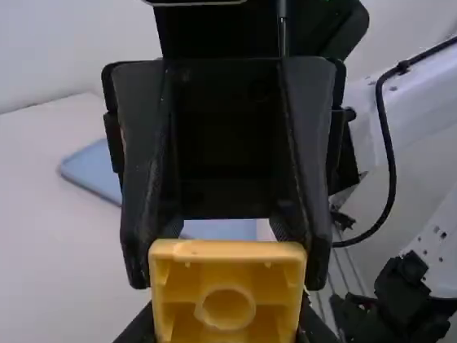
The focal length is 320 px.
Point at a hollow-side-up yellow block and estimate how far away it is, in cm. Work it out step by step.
Location: (227, 296)
Endpoints: (154, 312), (298, 312)
Apparent span = 298 - 154 = 144 px
True span: about 3.1 cm
Depth = focal length * true span / apparent span = 320 * 3.1 / 144 = 6.9 cm
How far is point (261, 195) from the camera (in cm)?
14.3
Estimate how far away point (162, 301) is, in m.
0.067
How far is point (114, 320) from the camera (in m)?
0.362
